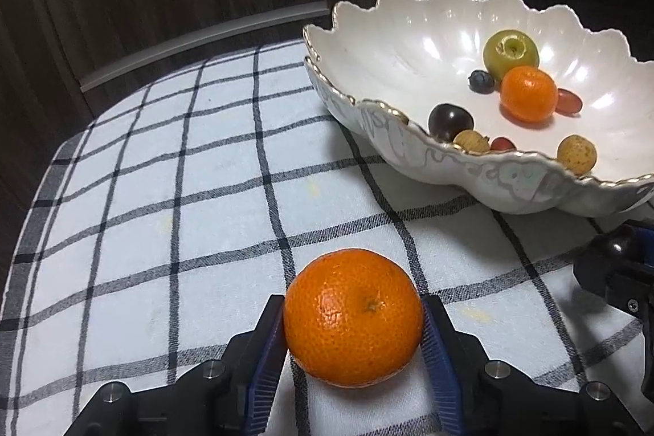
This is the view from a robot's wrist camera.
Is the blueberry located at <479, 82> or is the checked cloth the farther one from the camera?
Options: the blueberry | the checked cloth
the blueberry
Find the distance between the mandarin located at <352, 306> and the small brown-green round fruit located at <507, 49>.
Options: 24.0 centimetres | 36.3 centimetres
24.0 centimetres
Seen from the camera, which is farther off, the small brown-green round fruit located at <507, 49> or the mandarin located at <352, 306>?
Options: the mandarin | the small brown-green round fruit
the small brown-green round fruit
